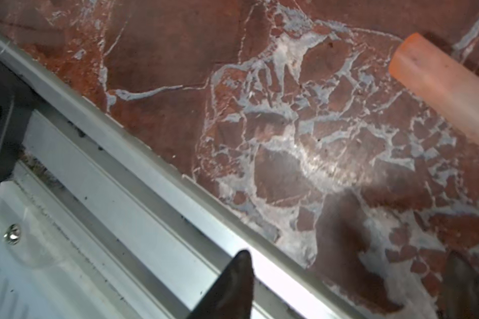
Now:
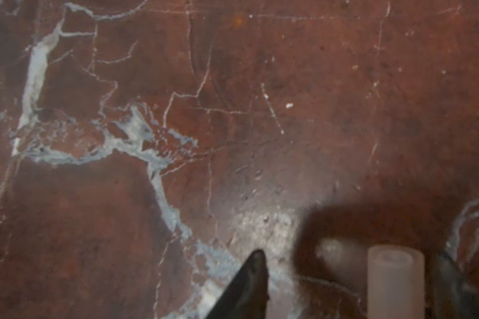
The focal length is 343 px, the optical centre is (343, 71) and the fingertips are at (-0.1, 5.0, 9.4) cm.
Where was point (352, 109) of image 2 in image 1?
out of view
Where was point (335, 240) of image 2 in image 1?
[394, 0]
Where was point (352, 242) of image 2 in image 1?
[408, 1]
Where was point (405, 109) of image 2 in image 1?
out of view
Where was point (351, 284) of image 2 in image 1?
[403, 35]
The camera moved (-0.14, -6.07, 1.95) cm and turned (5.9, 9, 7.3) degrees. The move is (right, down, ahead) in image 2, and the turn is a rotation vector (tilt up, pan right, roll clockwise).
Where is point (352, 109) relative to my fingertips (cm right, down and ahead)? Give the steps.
In image 1: out of view, so can't triangulate
Estimated depth ≈ 11.0 cm
Right of the camera = (x - centre x) * depth / focal length = (352 - 343) * 11.0 / 343 = 0.3 cm
Down from the camera = (y - centre y) * depth / focal length = (109 - 71) * 11.0 / 343 = 1.2 cm
From the fingertips = (right, down, depth) - fingertips = (0.3, 1.2, 11.0) - (-0.1, 5.0, 9.4) = (0.4, -3.8, 1.6) cm
Between the fingers? no
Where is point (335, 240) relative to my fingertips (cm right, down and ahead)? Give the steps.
In image 1: (394, 0)
Lens distortion: small
With the camera's turn undone = (394, 0) rotated by (-5.9, -9, -7.3) degrees = (333, 34)
Parallax in y = 34 - 240 = -206 px
Pixels from centre = 34 - 71 = -37 px
Depth = (focal length * move down - pixels from centre * move ahead) / parallax = (343 * (-6.07) - (-37) * 1.95) / (-206) = (-2082.01 - (-72.15)) / (-206) = -2009.86 / (-206) = 9.8 cm
Right of the camera ≈ -0.2 cm
Down from the camera ≈ 4.5 cm
From the fingertips = (right, down, depth) - fingertips = (-0.2, 4.5, 9.8) - (-0.1, 5.0, 9.4) = (-0.1, -0.5, 0.4) cm
Between the fingers? maybe
